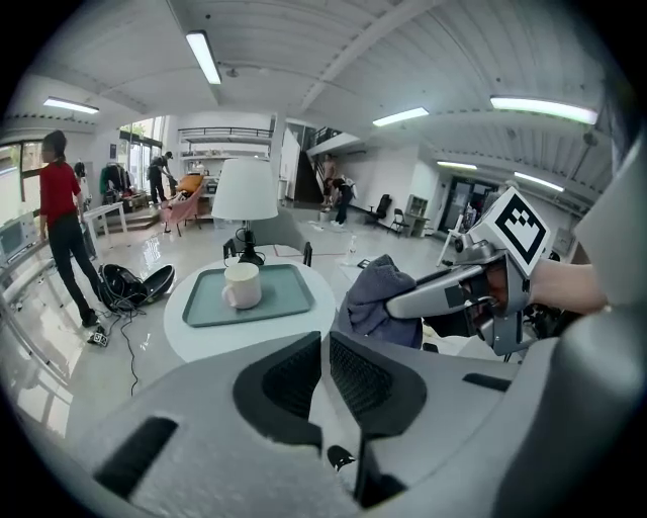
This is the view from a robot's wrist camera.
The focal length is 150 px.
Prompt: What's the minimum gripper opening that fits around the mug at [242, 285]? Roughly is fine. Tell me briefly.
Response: The mug at [242, 285] is approximately 8 cm in width.

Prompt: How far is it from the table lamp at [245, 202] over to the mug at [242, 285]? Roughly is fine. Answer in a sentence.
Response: The table lamp at [245, 202] and the mug at [242, 285] are 22 cm apart.

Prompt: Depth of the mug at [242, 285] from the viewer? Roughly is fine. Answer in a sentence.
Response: As far as I can tell, the mug at [242, 285] is 33 cm from the camera.

